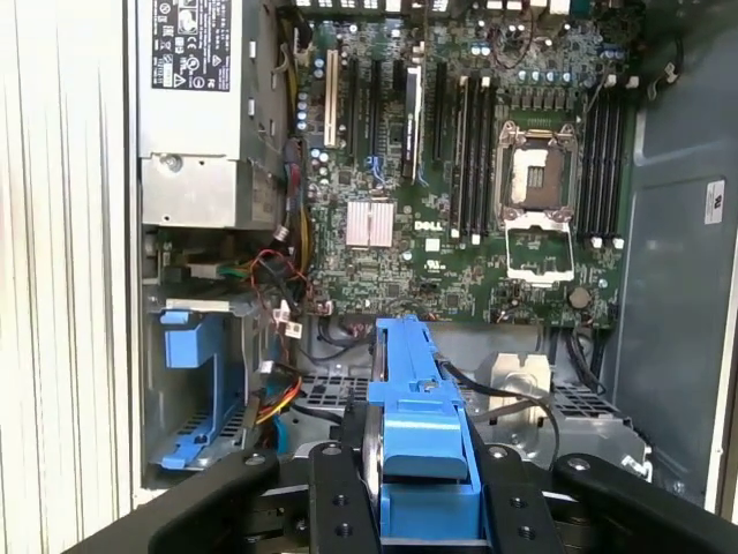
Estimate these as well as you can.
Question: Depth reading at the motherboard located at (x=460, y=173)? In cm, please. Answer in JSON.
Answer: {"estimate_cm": 43.1}

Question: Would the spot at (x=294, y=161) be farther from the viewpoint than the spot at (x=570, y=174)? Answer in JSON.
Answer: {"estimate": false}

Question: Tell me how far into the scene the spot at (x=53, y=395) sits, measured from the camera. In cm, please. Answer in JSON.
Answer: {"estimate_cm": 48.9}

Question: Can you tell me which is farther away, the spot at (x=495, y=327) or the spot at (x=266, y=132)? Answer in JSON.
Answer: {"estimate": "spot at (x=495, y=327)"}

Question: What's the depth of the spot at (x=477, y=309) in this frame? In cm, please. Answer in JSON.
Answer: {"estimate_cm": 45.6}

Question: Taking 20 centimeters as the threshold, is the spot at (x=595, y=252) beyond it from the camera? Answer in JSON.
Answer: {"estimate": true}

